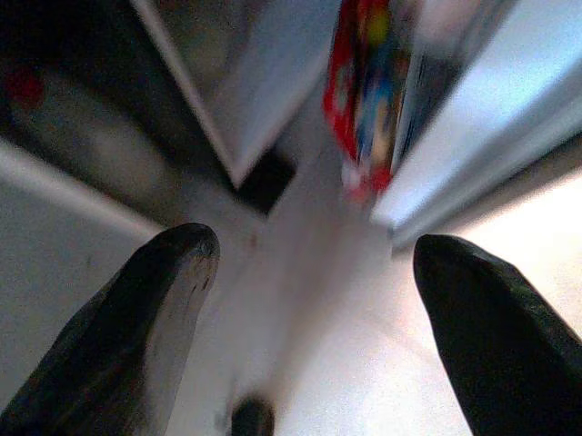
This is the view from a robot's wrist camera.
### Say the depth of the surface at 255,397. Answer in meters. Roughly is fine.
0.64 meters

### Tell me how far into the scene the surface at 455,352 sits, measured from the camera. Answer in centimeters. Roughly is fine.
8 centimeters

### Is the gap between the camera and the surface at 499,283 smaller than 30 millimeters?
no

